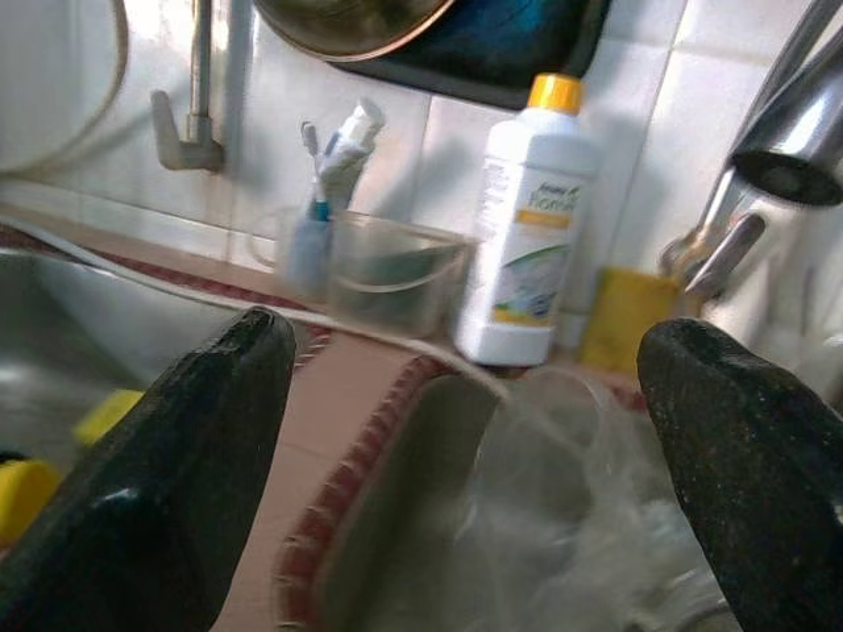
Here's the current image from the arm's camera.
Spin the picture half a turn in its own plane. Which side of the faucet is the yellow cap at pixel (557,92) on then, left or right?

Right.

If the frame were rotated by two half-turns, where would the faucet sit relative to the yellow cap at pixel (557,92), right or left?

Right.

